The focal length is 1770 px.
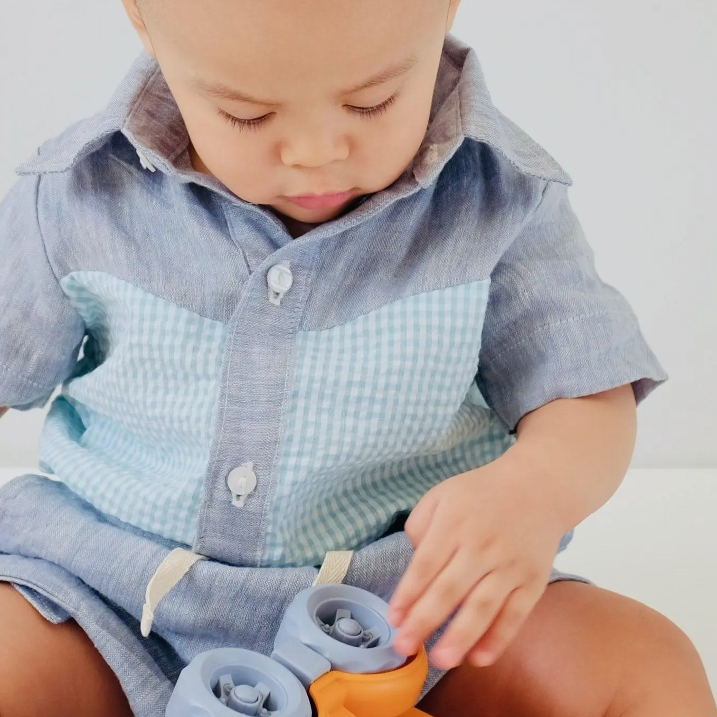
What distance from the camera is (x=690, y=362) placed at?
6.36 ft

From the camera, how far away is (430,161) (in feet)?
3.35

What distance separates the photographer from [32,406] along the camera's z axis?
3.67 ft

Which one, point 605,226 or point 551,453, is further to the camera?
point 605,226

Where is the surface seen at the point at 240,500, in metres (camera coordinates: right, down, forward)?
(-0.07, 0.08, 1.02)

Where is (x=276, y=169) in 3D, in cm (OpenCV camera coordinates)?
(-4, -10, 94)

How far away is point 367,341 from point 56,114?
0.79 metres

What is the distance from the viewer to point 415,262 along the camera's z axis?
1044mm

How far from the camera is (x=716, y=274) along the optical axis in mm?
1898

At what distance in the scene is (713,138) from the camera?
1.85m

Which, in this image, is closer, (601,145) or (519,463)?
(519,463)

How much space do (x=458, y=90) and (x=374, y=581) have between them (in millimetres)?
294

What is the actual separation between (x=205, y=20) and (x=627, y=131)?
1.02 metres

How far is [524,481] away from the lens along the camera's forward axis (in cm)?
97

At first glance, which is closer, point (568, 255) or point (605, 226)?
point (568, 255)

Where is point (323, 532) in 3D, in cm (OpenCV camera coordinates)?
(-2, 10, 105)

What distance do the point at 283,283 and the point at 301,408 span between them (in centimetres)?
7

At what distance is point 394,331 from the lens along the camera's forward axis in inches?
40.5

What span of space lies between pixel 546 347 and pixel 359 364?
0.12m

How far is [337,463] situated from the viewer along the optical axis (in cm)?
103

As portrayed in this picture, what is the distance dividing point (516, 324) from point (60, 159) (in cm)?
29
